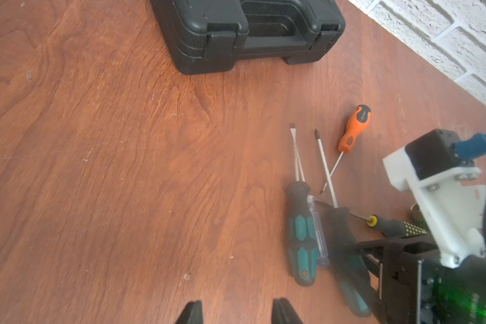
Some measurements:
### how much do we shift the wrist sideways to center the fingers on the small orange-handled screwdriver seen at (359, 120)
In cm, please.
right: 17.0cm

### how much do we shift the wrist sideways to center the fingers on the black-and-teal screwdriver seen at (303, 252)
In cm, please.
right: 6.3cm

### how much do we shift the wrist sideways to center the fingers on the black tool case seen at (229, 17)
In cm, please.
left: 1.0cm

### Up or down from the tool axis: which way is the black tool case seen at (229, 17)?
up

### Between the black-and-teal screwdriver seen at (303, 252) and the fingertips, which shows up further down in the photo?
the fingertips

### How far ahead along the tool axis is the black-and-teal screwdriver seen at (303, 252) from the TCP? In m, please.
0.105m

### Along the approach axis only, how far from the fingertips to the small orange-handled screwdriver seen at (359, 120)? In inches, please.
10.2in

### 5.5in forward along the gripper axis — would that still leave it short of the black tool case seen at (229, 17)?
yes

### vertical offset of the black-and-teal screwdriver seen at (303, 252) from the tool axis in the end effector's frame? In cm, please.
down: 7.4cm

